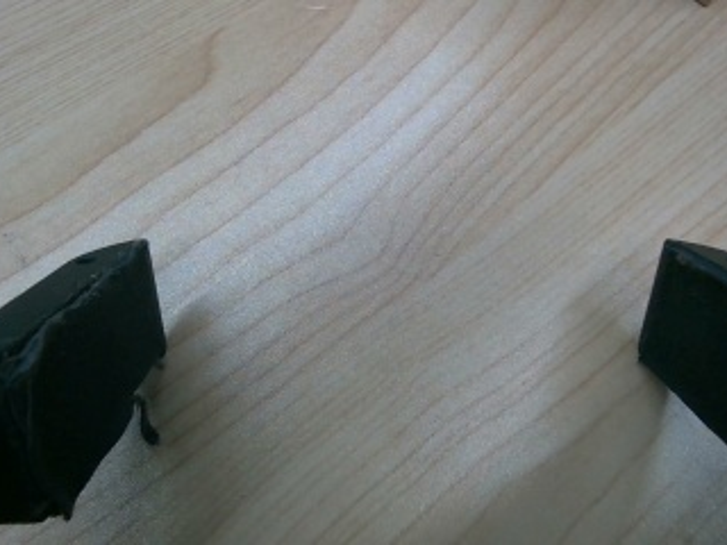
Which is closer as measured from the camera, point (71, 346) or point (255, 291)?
point (71, 346)

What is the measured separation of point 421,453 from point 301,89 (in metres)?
0.087

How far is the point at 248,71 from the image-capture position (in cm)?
12.2

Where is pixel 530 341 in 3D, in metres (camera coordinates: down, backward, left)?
(0.013, -0.096, -0.032)

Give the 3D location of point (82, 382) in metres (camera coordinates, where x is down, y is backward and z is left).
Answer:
(0.014, -0.064, 0.037)

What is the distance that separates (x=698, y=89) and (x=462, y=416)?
10.0 centimetres

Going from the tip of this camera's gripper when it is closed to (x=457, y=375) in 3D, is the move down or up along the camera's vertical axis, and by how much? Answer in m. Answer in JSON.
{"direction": "down", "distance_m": 0.017}

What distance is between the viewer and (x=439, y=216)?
0.106 metres

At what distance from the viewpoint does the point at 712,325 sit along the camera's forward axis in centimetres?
7.1

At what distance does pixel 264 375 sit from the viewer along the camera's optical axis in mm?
93

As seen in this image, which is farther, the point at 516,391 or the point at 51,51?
the point at 51,51

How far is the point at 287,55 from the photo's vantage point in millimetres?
124

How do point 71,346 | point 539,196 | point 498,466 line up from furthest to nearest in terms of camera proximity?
point 539,196, point 498,466, point 71,346

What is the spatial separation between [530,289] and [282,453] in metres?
0.057

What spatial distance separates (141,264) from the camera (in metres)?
0.079

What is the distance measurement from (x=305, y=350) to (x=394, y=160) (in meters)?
0.047

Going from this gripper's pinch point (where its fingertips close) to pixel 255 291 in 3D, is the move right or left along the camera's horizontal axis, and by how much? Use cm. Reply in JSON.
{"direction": "left", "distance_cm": 3.2}

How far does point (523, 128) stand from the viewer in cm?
11.5

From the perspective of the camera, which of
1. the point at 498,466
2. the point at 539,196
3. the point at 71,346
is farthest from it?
the point at 539,196

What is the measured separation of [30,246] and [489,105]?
4.21 inches

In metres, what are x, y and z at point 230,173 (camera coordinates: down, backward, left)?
(-0.022, -0.110, 0.030)

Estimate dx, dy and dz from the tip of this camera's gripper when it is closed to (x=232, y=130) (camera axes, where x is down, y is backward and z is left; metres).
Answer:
(-0.035, -0.003, 0.041)

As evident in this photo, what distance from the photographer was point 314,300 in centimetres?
9.9

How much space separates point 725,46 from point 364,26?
0.093 meters

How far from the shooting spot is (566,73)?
0.121 metres

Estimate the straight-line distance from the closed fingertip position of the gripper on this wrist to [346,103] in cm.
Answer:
4.5

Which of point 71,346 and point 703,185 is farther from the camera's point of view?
point 703,185
